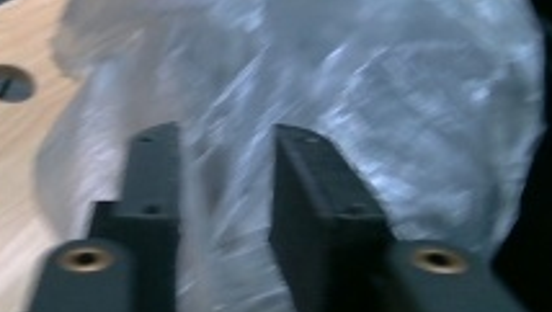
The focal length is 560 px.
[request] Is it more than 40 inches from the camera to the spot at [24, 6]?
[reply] no
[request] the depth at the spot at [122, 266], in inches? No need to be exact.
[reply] 3 inches
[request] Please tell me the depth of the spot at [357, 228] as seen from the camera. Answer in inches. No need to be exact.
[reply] 3 inches
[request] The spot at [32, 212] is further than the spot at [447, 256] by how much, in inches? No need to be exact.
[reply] 13 inches
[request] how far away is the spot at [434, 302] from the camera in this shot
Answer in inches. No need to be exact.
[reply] 3 inches
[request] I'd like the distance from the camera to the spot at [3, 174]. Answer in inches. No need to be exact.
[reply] 16 inches
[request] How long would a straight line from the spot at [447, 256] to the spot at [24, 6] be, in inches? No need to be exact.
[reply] 23 inches
